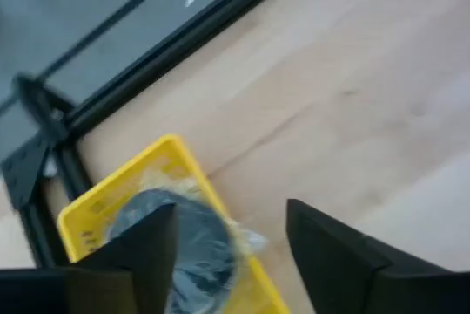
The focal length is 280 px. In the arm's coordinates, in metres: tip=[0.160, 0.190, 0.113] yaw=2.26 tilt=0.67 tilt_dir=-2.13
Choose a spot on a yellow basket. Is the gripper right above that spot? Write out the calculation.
Yellow basket: pixel (86, 217)
Spot straight below the gripper: (254, 226)
Offset right in the image ~ -0.126 m
Offset up in the image ~ 0.006 m
Image right, in the arm's axes = (cos(yaw), sin(yaw)) = (cos(2.26), sin(2.26)) = (-0.636, 0.772)
Image up, in the arm's axes = (-sin(yaw), cos(yaw)) = (-0.772, -0.636)
Move = offset right * image right + offset up * image up = -0.126 * (-0.636, 0.772) + 0.006 * (-0.772, -0.636) = (0.076, -0.101) m
Goal = tip + move = (0.160, 0.190) + (0.076, -0.101) = (0.236, 0.089) m
Distance to move = sqrt(0.076**2 + (-0.101)**2) = 0.126 m
Lined up (within 0.02 m)? 0.126 >= 0.02, so no
